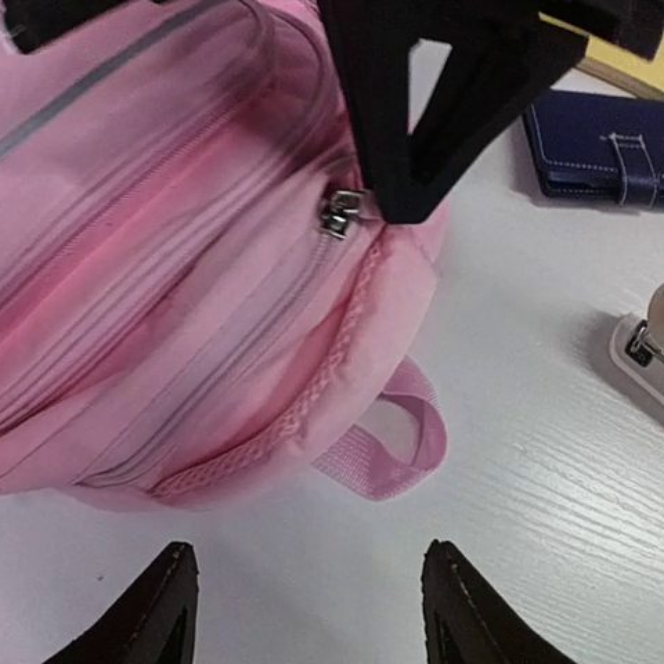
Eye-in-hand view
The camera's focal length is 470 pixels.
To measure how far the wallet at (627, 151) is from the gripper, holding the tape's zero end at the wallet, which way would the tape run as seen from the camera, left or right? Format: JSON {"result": "left"}
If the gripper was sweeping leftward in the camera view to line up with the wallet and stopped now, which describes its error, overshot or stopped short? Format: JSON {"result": "overshot"}
